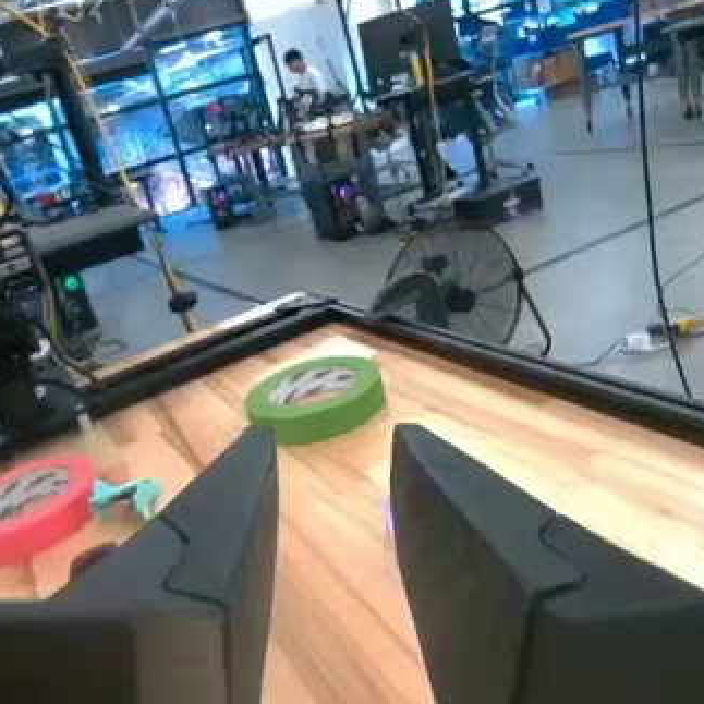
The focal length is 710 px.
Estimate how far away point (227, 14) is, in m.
5.39
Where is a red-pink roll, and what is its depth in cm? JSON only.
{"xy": [18, 526], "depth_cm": 51.9}
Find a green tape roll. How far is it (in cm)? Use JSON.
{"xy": [323, 395], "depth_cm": 59.3}
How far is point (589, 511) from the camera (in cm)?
39.8
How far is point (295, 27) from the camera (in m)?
5.39
